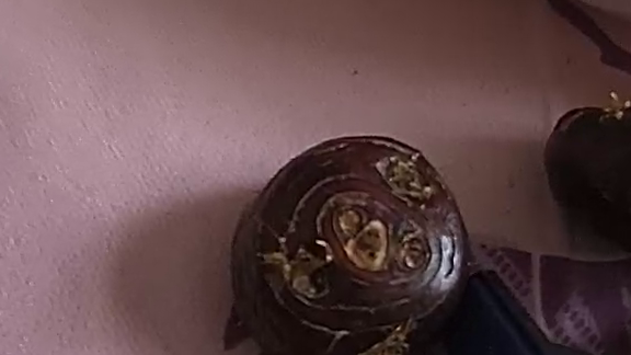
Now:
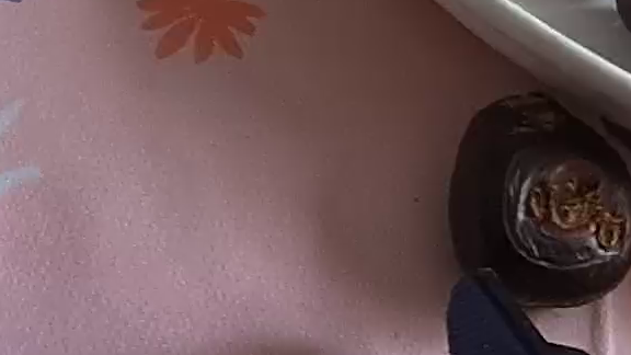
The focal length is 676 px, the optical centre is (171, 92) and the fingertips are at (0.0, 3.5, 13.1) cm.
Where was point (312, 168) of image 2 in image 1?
[250, 46]
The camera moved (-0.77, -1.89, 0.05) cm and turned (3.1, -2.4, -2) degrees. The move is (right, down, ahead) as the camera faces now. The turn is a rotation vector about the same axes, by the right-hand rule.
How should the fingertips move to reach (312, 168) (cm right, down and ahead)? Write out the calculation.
Match in image 1: (250, 46)
Lens distortion: small
Corrected for the turn = (250, 46) rotated by (-3.1, 2.4, 2) degrees = (280, 86)
Parallax in y = 86 - 168 = -82 px
Pixels from centre = 86 - 92 = -6 px
Depth = (focal length * move down - pixels from centre * move ahead) / parallax = (676 * (-1.89) - (-6) * 0.05) / (-82) = (-1277.64 - (-0.3)) / (-82) = -1277.34 / (-82) = 15.6 cm
Right of the camera = (x - centre x) * depth / focal length = (312 - 171) * 15.6 / 676 = 3.3 cm
Down from the camera = (y - centre y) * depth / focal length = (168 - 92) * 15.6 / 676 = 1.8 cm
From the fingertips = (right, down, depth) - fingertips = (3.3, 1.8, 15.6) - (0.0, 3.5, 13.1) = (3.3, -1.7, 2.5) cm
Between the fingers? no
